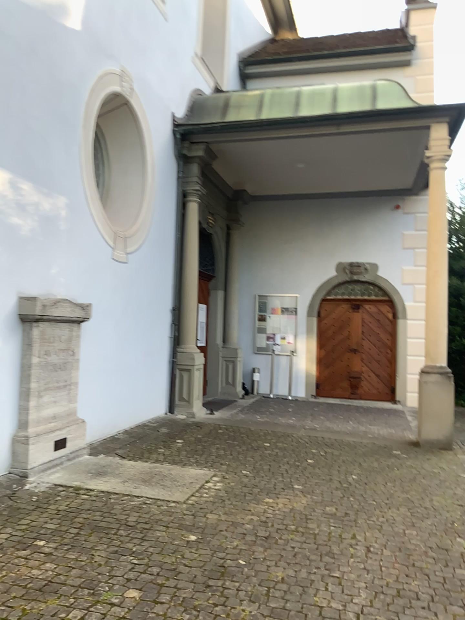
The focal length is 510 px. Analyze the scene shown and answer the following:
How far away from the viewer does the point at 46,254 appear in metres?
4.97

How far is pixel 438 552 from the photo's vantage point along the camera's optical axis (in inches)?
131

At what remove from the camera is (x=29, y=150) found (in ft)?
15.5

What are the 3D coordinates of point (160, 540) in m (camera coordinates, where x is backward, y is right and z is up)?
(-3.35, -0.47, -1.54)

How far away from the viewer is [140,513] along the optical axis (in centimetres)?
383

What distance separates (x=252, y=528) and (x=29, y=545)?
1471mm

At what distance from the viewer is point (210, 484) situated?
4.63m

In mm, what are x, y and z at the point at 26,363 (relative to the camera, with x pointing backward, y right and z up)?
(-4816, -1919, -562)

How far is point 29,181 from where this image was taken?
4.73 meters

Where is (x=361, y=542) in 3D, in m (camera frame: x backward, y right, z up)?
(-3.42, 0.86, -1.59)

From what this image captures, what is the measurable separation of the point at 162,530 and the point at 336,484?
1.98m

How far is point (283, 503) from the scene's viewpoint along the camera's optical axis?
4223 mm

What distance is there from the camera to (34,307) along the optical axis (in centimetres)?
484

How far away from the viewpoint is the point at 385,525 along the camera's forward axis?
148 inches

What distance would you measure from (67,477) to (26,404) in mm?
788
